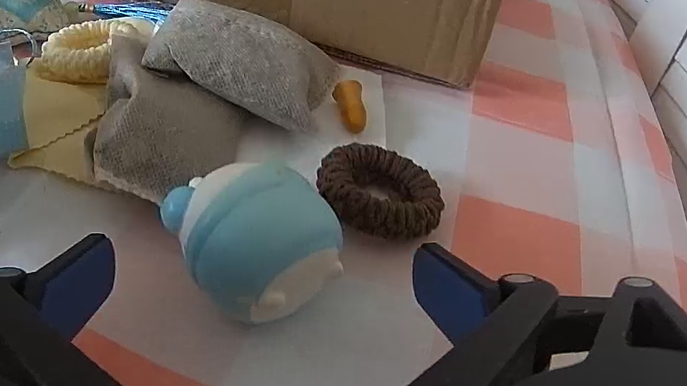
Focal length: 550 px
To swap the places of the cream scrunchie at (74, 56) and the brown scrunchie at (354, 167), which way in the image must the brown scrunchie at (354, 167) move, right or left? Answer in JSON.
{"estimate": "left"}

To widen the gap between the brown scrunchie at (354, 167) and the cream scrunchie at (74, 56) by moving only the cream scrunchie at (74, 56), should it be shoved right or left in the image? Answer in JSON.
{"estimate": "left"}

